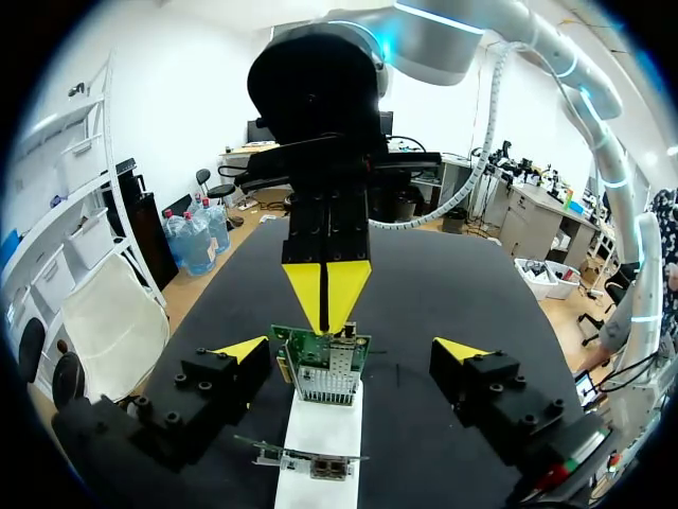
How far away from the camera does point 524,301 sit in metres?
0.358

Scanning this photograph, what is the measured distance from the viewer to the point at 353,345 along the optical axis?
140 millimetres

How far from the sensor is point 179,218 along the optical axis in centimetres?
140.7

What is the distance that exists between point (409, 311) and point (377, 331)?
0.068m

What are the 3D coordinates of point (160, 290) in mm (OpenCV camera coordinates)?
(-1509, 245, 1294)

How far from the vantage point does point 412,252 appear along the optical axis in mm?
486

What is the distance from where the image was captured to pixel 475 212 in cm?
230.3

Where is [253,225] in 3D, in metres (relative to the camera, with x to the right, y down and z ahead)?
(-1.022, -0.363, 2.213)

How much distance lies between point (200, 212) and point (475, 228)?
2762 millimetres

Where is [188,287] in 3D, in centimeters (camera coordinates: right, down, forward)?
(-124.0, 21.9, 137.9)

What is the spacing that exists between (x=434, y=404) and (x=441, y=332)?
0.392ft

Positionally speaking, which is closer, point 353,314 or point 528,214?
point 353,314

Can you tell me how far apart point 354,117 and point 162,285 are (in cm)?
196.0

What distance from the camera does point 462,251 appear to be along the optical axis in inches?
19.82

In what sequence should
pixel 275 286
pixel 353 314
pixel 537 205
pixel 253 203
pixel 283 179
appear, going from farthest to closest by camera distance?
pixel 253 203, pixel 537 205, pixel 275 286, pixel 353 314, pixel 283 179

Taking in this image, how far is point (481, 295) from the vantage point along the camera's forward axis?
37.7 cm

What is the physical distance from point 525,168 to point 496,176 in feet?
1.244

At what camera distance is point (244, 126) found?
8.029 ft

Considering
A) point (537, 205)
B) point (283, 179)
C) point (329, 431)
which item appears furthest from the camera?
point (537, 205)

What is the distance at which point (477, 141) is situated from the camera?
217.8cm

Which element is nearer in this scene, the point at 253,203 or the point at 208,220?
the point at 208,220

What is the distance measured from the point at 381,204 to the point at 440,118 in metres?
1.363

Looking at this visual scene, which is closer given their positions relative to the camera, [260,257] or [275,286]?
[275,286]
